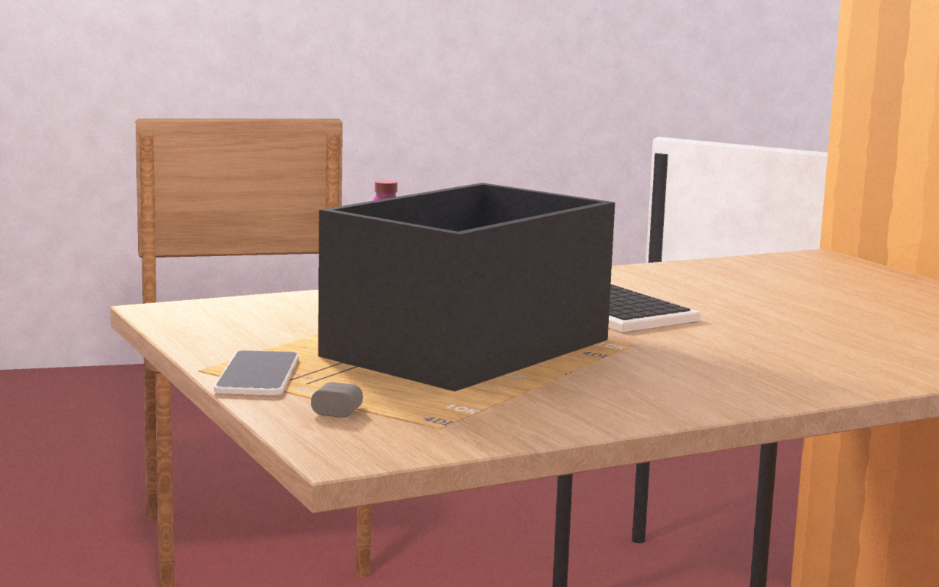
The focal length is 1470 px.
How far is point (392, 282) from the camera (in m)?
1.60
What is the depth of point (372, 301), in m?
1.62
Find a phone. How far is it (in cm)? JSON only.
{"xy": [257, 373], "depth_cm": 158.0}
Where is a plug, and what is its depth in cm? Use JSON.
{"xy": [337, 399], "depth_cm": 146.4}
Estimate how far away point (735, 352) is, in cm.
176.4
